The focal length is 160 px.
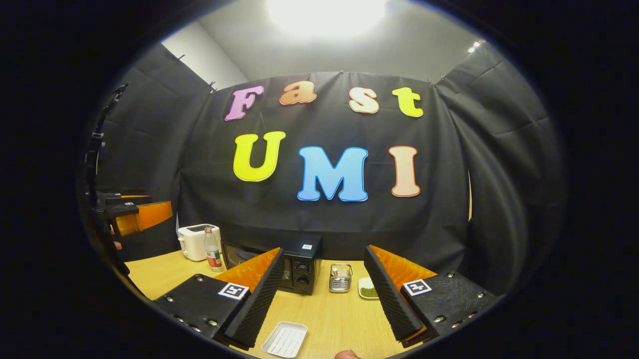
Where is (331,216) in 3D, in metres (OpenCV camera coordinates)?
(0.047, 0.179, 0.753)

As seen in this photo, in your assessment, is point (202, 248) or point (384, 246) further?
point (384, 246)

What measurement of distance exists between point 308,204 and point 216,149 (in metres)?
0.717

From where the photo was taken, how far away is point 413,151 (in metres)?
0.748

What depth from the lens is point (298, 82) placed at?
2.901ft

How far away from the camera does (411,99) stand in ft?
2.618

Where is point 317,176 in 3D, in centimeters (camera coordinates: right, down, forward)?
(-2.0, -3.8, 78.1)

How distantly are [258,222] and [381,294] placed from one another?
2.678 feet

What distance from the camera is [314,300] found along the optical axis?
0.374 m

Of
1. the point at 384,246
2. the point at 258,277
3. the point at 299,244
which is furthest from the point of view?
the point at 384,246

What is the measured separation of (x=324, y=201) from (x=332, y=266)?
1.145 feet

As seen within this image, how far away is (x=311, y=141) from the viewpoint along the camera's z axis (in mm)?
807

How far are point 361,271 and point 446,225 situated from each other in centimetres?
54.3

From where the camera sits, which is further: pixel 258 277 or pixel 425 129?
pixel 425 129

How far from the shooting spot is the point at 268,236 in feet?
1.830

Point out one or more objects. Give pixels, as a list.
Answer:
- wooden table [334, 319]

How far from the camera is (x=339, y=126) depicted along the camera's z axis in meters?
0.806

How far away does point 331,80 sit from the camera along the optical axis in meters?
0.869
